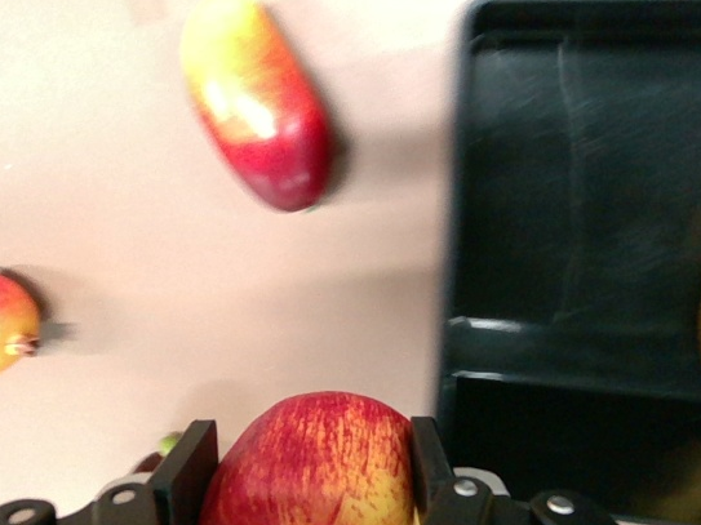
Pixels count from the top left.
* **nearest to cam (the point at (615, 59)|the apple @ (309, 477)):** The apple @ (309, 477)
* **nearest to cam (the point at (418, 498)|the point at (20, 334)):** The point at (418, 498)
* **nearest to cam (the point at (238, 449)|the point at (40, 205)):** The point at (238, 449)
